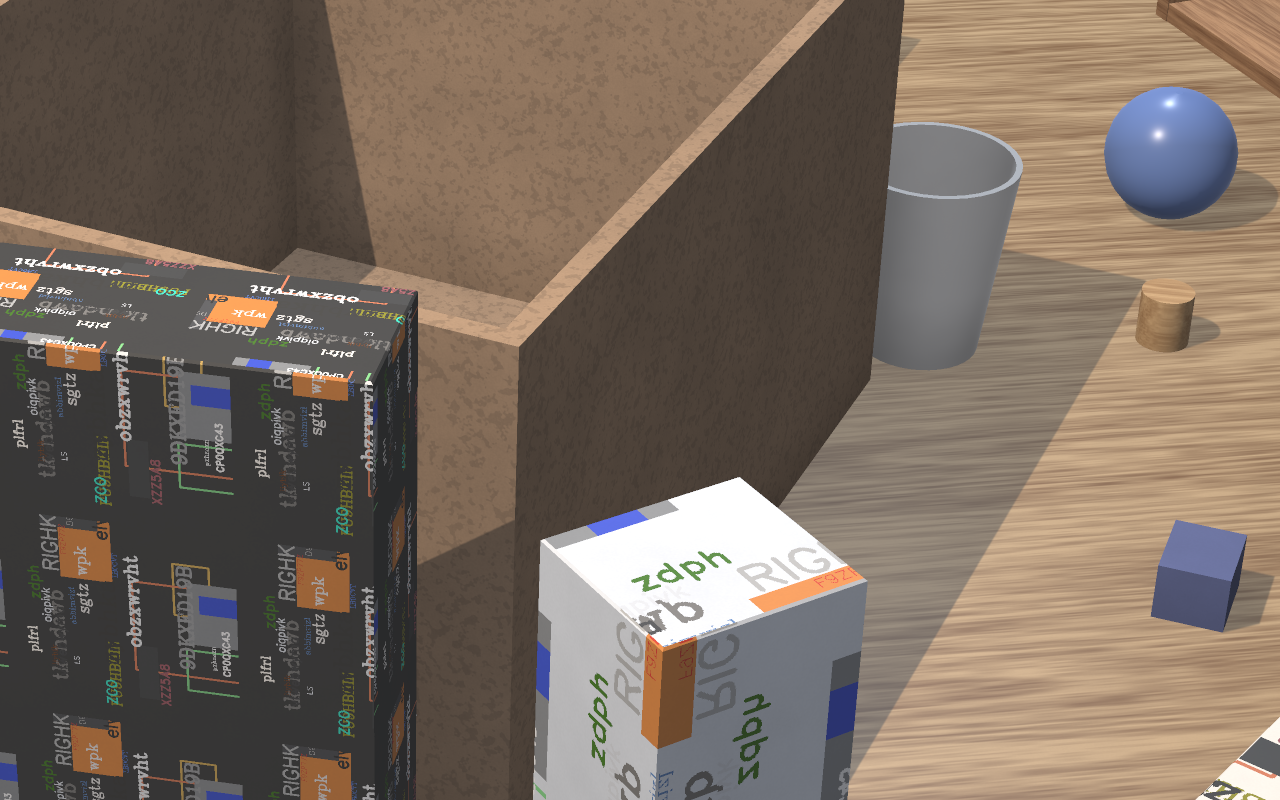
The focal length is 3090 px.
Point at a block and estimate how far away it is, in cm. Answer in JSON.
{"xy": [1198, 576], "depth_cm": 124.2}
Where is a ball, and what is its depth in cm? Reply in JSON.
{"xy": [1171, 153], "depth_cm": 152.6}
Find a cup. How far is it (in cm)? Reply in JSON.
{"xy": [941, 242], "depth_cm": 138.2}
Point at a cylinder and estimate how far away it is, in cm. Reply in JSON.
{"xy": [1165, 315], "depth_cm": 144.0}
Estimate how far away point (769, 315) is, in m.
1.239
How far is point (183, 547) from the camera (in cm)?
93.7
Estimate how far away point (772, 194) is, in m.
1.205
